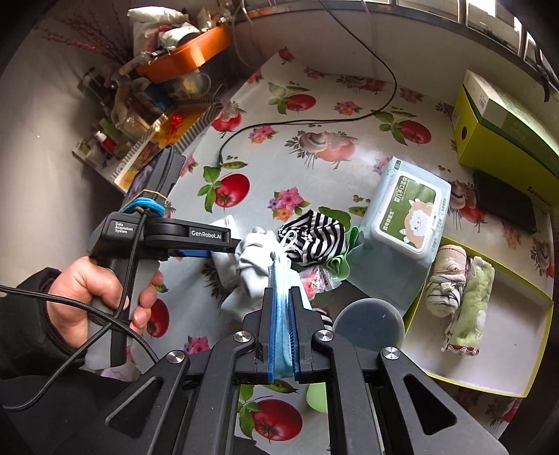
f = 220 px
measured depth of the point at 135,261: 6.2 inches
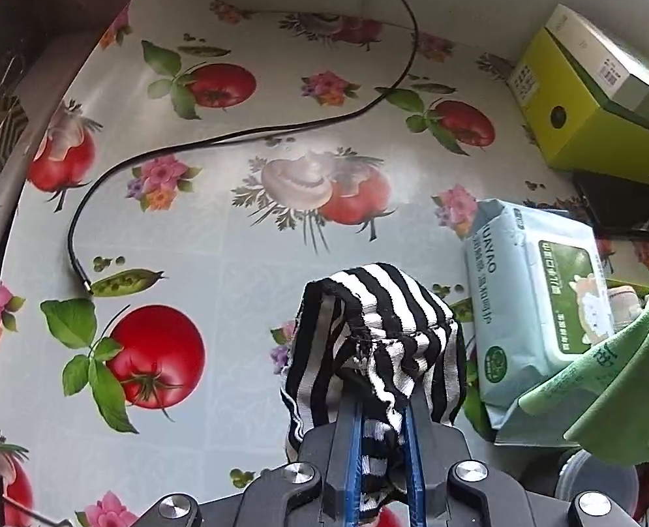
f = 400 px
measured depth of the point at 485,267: 10.3 inches
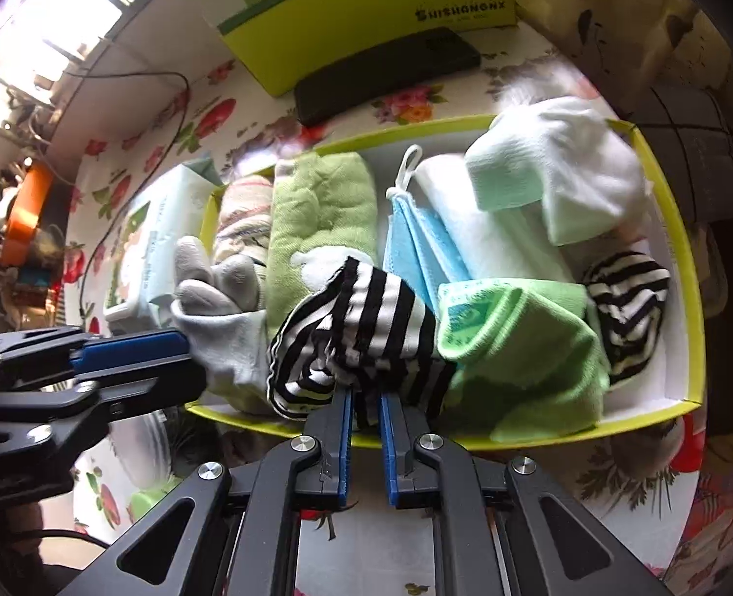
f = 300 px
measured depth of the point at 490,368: 3.6 inches
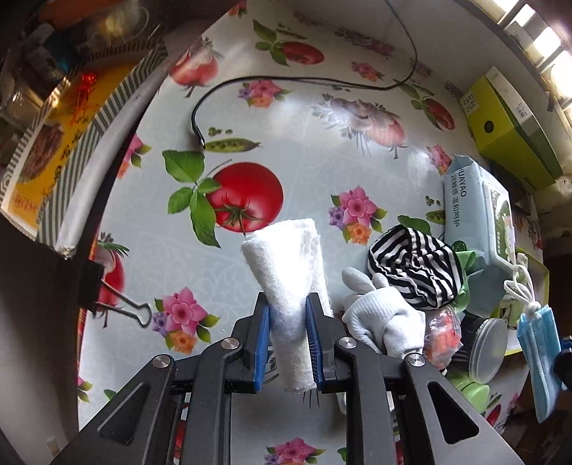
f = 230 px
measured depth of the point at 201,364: 2.5 inches
